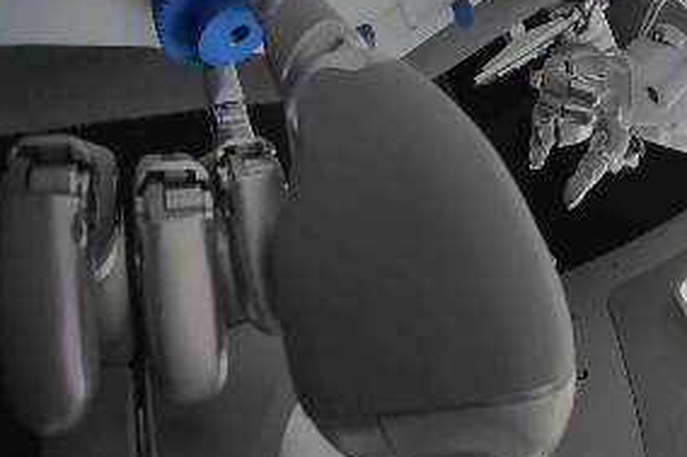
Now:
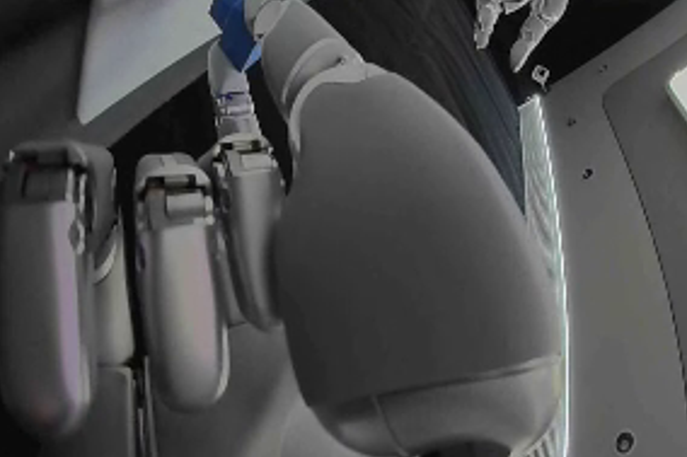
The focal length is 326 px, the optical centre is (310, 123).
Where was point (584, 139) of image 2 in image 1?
[584, 337]
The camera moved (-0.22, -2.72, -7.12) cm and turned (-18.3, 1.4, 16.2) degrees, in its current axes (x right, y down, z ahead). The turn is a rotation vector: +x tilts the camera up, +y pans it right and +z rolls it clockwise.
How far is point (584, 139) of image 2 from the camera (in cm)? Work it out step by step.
In image 1: (584, 337)
Lens distortion: too large to triangulate
Depth ≈ 189.8 cm
